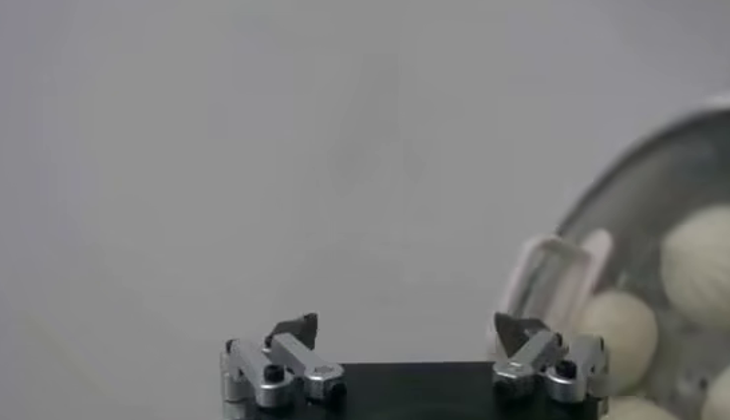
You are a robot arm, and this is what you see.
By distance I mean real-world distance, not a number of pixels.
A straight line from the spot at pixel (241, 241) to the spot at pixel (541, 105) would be 43.9 centimeters long.
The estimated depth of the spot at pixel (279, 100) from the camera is 59.2 centimeters.
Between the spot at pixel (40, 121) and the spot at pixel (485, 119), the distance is 58.8 centimeters.
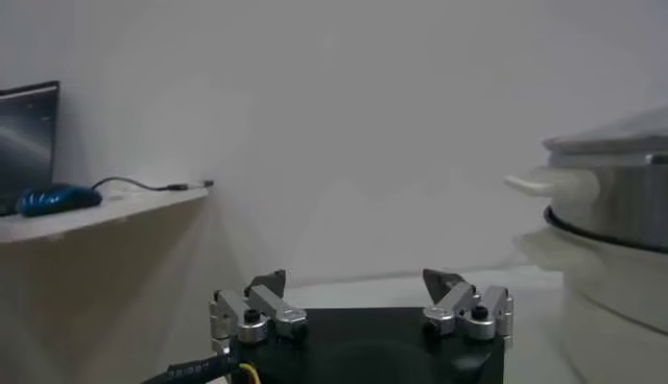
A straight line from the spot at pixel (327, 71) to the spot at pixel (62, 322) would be 78.7 centimeters long.
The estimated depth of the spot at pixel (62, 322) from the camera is 74.9 centimeters.
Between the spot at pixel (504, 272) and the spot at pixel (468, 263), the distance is 6.1 centimeters.
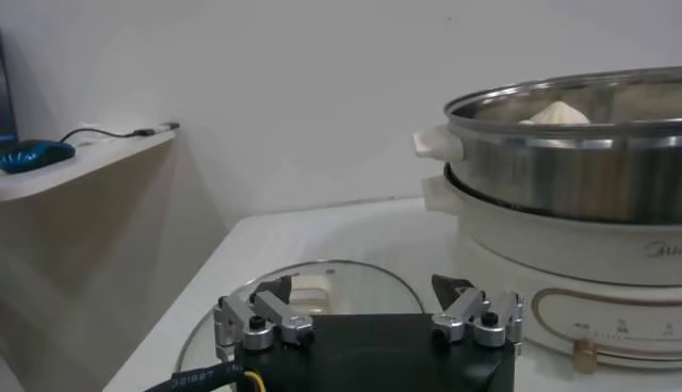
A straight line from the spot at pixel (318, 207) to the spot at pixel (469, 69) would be 39.6 centimeters long.
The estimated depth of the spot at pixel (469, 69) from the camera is 62.9 centimeters.
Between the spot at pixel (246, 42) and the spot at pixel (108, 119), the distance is 34.5 centimeters.
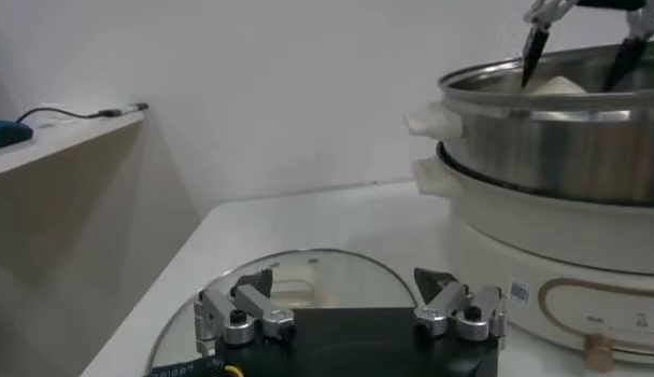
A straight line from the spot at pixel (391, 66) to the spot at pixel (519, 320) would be 45.5 centimeters long.
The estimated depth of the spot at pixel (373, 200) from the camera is 63.6 centimeters.
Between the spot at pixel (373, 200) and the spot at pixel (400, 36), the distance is 28.6 centimeters.
